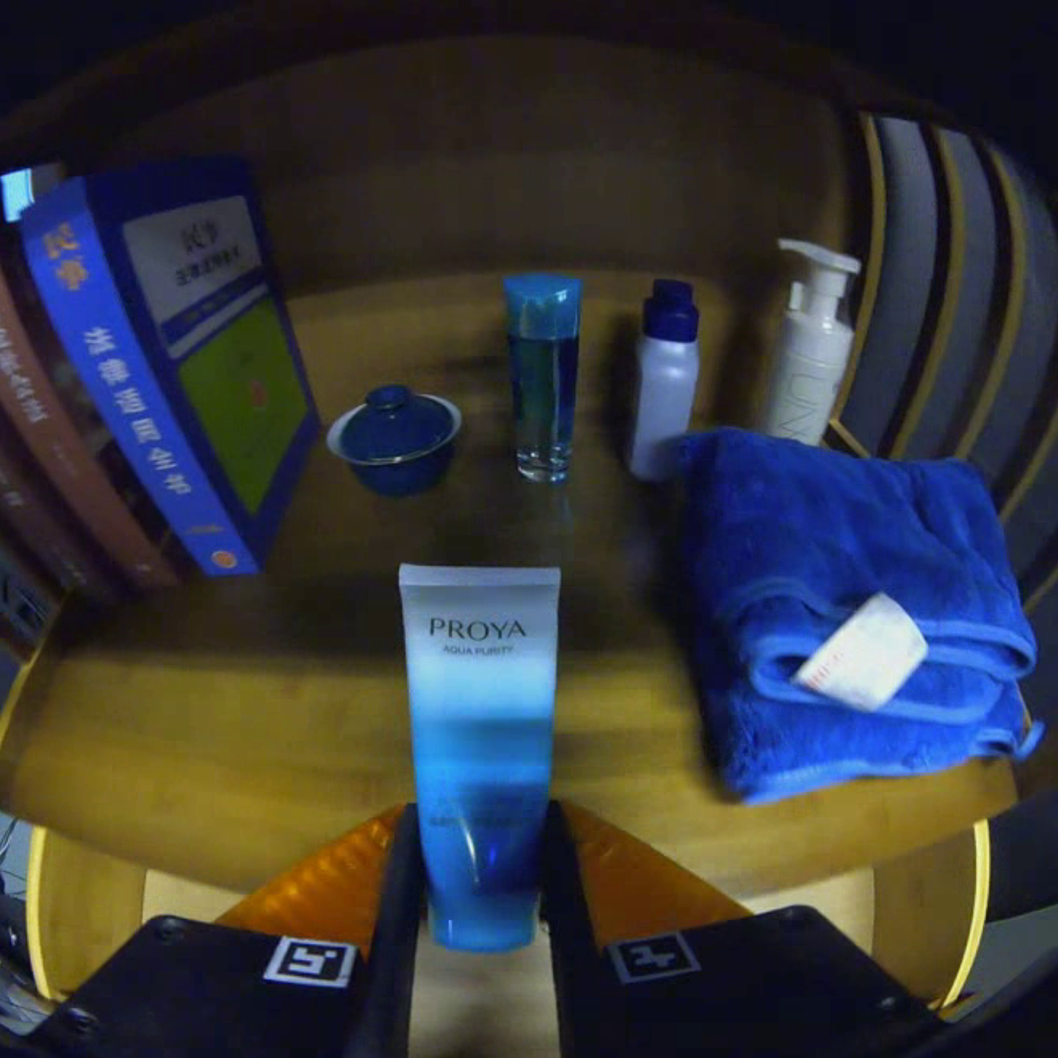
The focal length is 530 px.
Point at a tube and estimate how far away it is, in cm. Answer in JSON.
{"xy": [475, 608], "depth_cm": 10.4}
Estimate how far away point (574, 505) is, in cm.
29.4
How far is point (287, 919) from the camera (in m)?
0.07
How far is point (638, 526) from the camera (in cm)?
27.9
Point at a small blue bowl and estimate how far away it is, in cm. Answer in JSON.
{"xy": [388, 435], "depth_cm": 26.9}
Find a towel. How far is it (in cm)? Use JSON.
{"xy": [824, 528], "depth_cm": 16.9}
